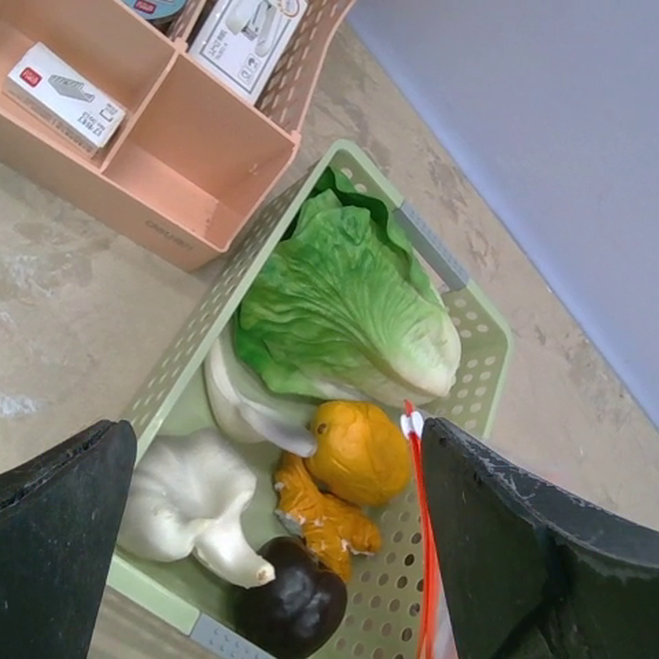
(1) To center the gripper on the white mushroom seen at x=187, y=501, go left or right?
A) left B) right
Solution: A
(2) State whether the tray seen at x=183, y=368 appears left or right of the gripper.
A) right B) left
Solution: B
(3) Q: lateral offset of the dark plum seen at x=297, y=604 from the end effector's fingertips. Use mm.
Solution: Right: 3mm
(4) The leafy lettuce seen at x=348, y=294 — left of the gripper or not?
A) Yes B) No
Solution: B
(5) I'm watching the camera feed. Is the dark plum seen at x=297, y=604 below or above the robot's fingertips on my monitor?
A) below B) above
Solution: A
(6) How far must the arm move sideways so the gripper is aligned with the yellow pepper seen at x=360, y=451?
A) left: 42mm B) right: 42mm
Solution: B
